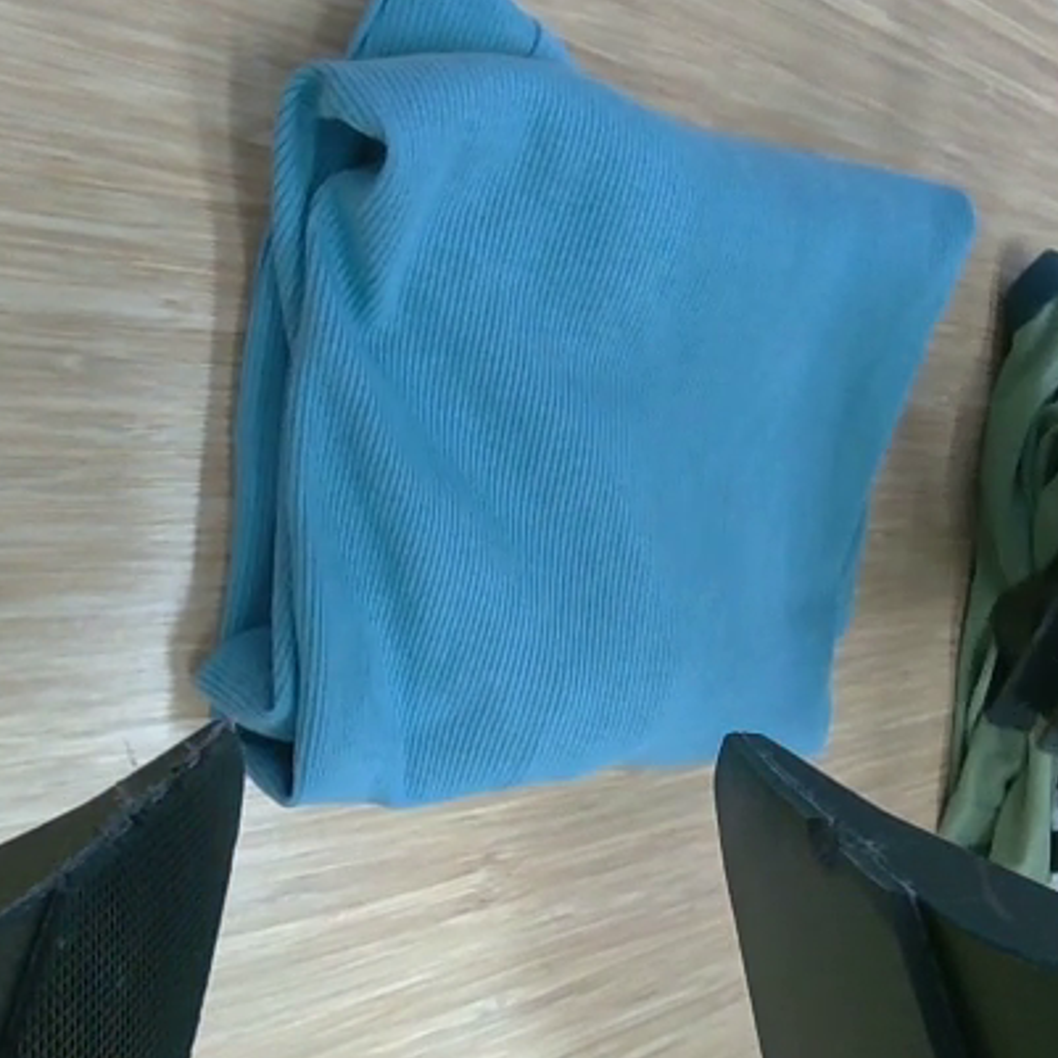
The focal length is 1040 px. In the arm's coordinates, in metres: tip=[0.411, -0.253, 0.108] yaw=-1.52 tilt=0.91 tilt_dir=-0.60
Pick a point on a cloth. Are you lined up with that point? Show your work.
Cloth: pixel (587, 352)
Spot straight below the gripper: (273, 662)
Error right in the picture: about 0.068 m
Error up in the picture: about 0.061 m
Picture right, in the arm's axes = (cos(yaw), sin(yaw)) = (cos(-1.52), sin(-1.52)) = (0.051, -0.999)
Picture up, in the arm's axes = (-sin(yaw), cos(yaw)) = (0.999, 0.051)
Move = error right * picture right + error up * picture up = 0.068 * (0.051, -0.999) + 0.061 * (0.999, 0.051) = (0.064, -0.065) m
New position = tip + move = (0.411, -0.253) + (0.064, -0.065) = (0.475, -0.318) m
Length of the move = sqrt(0.064^2 + (-0.065)^2) = 0.091 m
Lined up (within 0.02 m)? 0.091 >= 0.02, so no
